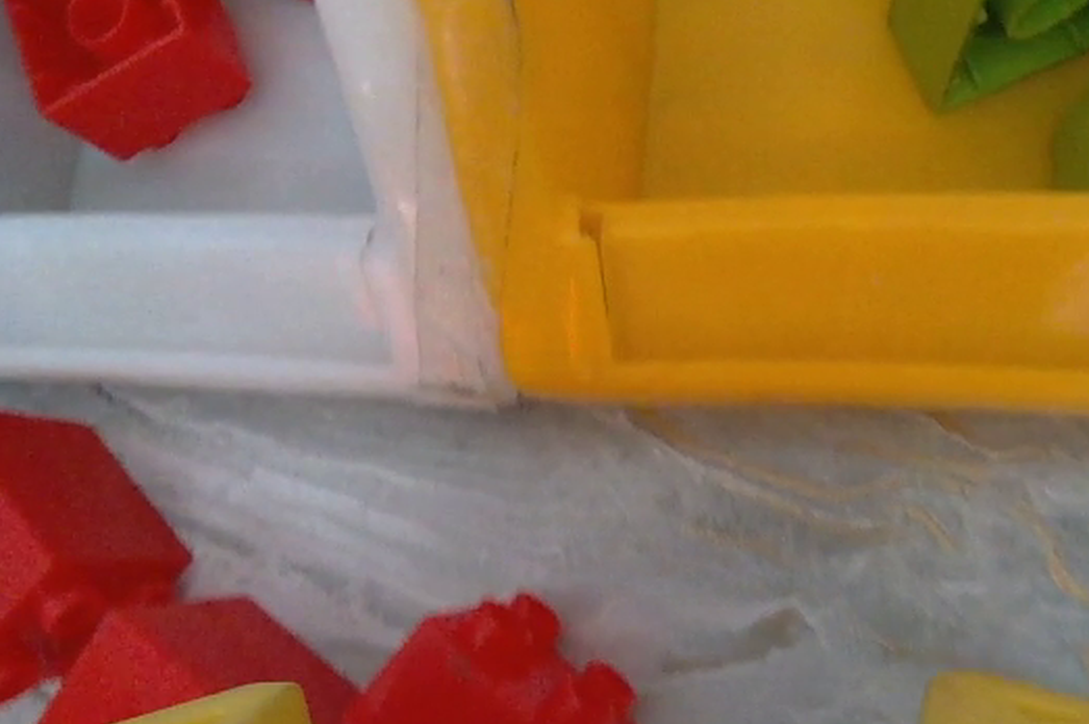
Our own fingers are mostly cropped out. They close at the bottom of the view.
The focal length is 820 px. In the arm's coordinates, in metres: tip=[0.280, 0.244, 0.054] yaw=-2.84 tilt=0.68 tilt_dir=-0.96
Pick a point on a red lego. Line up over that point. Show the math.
Red lego: pixel (475, 716)
Spot straight below the gripper: (674, 675)
Offset right in the image ≈ -0.021 m
Offset up in the image ≈ -0.002 m
Image right, in the arm's axes = (cos(yaw), sin(yaw)) = (cos(-2.84), sin(-2.84)) = (-0.955, -0.297)
Image up, in the arm's axes = (-sin(yaw), cos(yaw)) = (0.297, -0.955)
Move = offset right × image right + offset up × image up = -0.021 × (-0.955, -0.297) + (-0.002) × (0.297, -0.955) = (0.019, 0.008) m
New position = tip + move = (0.280, 0.244) + (0.019, 0.008) = (0.299, 0.252) m
Distance to move = √(0.019² + 0.008²) = 0.021 m
Lined up before the move (within 0.02 m)? 0.021 ≥ 0.02, so no
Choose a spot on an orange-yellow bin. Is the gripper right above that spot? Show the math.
Orange-yellow bin: pixel (725, 211)
Spot straight below the gripper: (674, 675)
Offset right in the image ≈ 0.017 m
Offset up in the image ≈ 0.057 m
Image right, in the arm's axes = (cos(yaw), sin(yaw)) = (cos(-2.84), sin(-2.84)) = (-0.955, -0.297)
Image up, in the arm's axes = (-sin(yaw), cos(yaw)) = (0.297, -0.955)
Move = offset right × image right + offset up × image up = 0.017 × (-0.955, -0.297) + 0.057 × (0.297, -0.955) = (0.001, -0.059) m
New position = tip + move = (0.280, 0.244) + (0.001, -0.059) = (0.281, 0.185) m
Distance to move = √(0.001² + (-0.059)²) = 0.059 m
Lined up (within 0.02 m)? 0.059 ≥ 0.02, so no
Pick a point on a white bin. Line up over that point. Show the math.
White bin: pixel (286, 248)
Spot straight below the gripper: (674, 675)
Offset right in the image ≈ -0.041 m
Offset up in the image ≈ 0.059 m
Image right, in the arm's axes = (cos(yaw), sin(yaw)) = (cos(-2.84), sin(-2.84)) = (-0.955, -0.297)
Image up, in the arm's axes = (-sin(yaw), cos(yaw)) = (0.297, -0.955)
Move = offset right × image right + offset up × image up = -0.041 × (-0.955, -0.297) + 0.059 × (0.297, -0.955) = (0.057, -0.044) m
New position = tip + move = (0.280, 0.244) + (0.057, -0.044) = (0.337, 0.200) m
Distance to move = √(0.057² + (-0.044)²) = 0.072 m
Lined up before the move (within 0.02 m)? 0.072 ≥ 0.02, so no
